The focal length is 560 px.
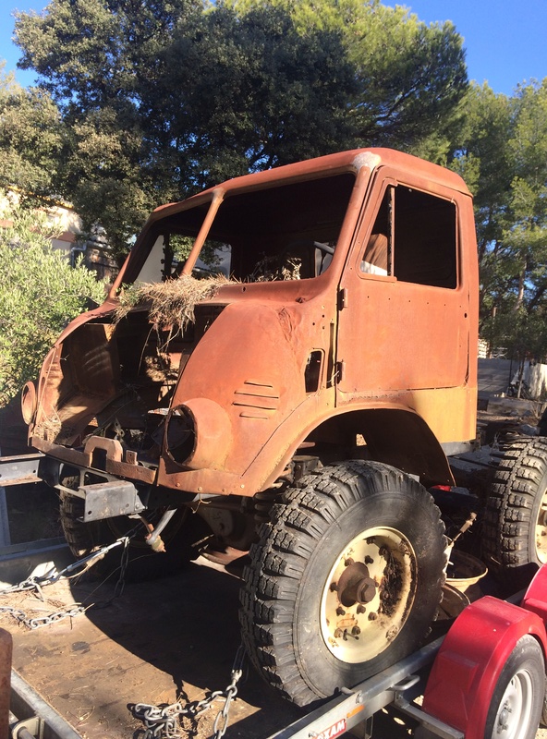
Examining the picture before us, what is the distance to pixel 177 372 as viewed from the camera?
404cm

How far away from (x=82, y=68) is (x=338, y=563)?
13389mm

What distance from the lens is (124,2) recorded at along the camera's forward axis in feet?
44.0

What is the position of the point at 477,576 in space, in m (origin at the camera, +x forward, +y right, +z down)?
(3.67, 1.33, 1.36)

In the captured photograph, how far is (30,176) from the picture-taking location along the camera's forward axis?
36.8ft

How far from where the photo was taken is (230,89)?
11.6 metres

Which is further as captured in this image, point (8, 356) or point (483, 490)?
point (8, 356)

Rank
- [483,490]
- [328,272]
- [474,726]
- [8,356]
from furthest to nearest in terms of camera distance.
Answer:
[8,356] → [483,490] → [328,272] → [474,726]

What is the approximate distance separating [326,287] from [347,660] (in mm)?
1872

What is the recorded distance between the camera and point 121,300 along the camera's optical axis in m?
4.03

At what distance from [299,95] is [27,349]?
8.48 metres

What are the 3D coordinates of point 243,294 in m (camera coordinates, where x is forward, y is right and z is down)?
(3.37, -0.18, -0.45)

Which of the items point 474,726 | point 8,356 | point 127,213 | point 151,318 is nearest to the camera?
point 474,726

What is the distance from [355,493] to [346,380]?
1.94 feet

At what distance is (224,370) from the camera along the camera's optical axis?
273cm

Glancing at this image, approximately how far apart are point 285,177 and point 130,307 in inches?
52.9

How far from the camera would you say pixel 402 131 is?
1400 centimetres

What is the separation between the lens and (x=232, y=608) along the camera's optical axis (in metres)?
4.03

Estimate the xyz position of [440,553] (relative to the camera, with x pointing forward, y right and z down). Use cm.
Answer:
(313, 93, 103)

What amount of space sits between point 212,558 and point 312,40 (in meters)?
11.9

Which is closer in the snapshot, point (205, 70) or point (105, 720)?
point (105, 720)

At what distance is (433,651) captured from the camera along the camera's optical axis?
282cm
